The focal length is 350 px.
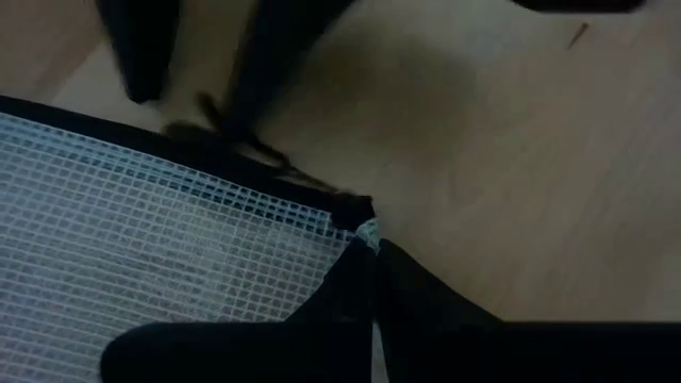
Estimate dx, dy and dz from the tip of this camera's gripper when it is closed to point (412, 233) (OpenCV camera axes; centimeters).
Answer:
(1.3, -0.6, 0.5)

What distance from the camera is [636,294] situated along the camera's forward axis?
0.115 metres

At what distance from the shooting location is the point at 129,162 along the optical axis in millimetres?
110

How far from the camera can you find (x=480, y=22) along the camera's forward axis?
13.0 cm

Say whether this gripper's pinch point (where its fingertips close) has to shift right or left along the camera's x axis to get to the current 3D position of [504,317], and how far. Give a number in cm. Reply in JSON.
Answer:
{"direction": "right", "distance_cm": 4.2}

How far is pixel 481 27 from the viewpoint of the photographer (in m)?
0.130

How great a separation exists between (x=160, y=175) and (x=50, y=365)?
2.49 inches

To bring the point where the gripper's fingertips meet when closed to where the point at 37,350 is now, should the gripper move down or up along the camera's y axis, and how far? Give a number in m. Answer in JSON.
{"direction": "down", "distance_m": 0.027}

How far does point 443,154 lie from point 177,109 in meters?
0.092

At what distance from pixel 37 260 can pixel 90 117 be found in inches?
1.86

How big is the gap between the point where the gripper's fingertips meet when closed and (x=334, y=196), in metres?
0.023

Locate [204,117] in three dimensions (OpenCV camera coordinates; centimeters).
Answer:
(-4.7, -2.6, 11.6)

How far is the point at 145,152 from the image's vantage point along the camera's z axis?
4.37 inches

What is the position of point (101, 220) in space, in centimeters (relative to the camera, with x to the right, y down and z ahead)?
(-7.5, 0.8, 10.6)

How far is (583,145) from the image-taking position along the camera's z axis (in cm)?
12.3

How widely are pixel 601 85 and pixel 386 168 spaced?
0.089 m

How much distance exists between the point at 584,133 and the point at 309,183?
0.101 metres

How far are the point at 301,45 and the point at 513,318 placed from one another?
10.6 centimetres

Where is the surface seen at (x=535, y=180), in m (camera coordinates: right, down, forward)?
(0.067, -0.005, 0.120)

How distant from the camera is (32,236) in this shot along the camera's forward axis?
0.342 ft

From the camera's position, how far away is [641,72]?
0.130 m

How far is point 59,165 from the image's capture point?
4.26 inches
